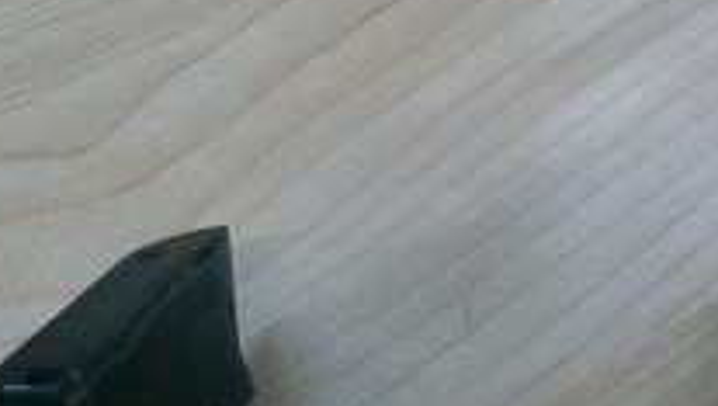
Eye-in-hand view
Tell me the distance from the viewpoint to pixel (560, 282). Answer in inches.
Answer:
4.3 inches.
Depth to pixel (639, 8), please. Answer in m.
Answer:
Roughly 0.132 meters.
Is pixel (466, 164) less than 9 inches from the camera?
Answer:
Yes
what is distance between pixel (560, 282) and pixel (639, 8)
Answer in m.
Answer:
0.056 meters
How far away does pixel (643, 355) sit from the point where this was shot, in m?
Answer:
0.101 meters or so.
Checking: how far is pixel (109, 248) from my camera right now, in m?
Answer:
Its depth is about 0.121 meters.
